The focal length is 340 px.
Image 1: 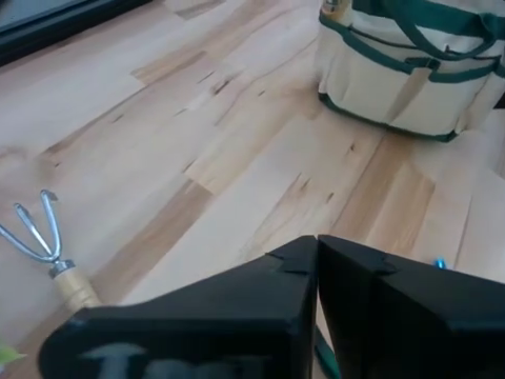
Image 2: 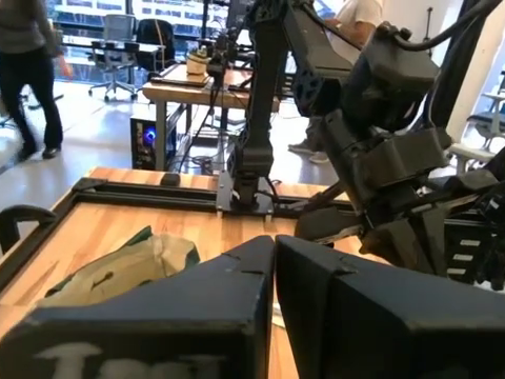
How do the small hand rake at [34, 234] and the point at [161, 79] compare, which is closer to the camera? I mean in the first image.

The closer one is the small hand rake at [34, 234].

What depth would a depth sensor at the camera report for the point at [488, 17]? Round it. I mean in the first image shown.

That's 28 cm.

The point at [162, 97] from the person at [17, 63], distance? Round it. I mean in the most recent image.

Straight line: 152 cm.

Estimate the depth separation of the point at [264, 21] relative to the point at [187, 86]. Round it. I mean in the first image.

Approximately 10 cm.

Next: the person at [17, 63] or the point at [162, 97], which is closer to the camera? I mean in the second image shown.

Going with the point at [162, 97].

